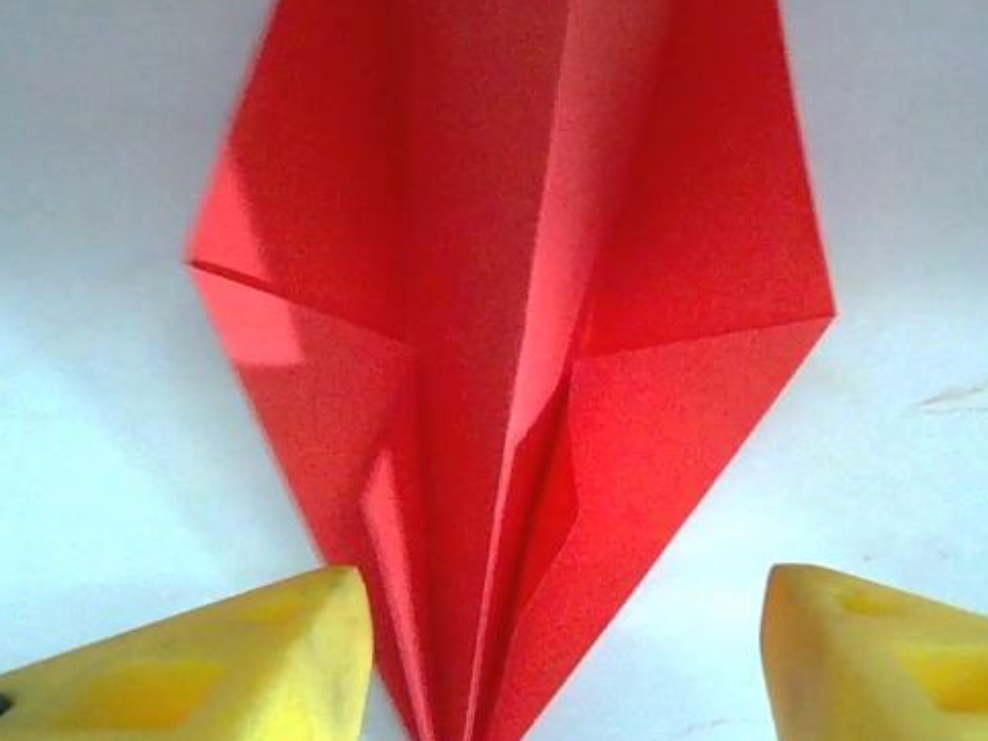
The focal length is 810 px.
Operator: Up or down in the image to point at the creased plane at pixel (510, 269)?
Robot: up
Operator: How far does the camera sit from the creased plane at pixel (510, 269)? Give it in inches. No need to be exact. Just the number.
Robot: 6
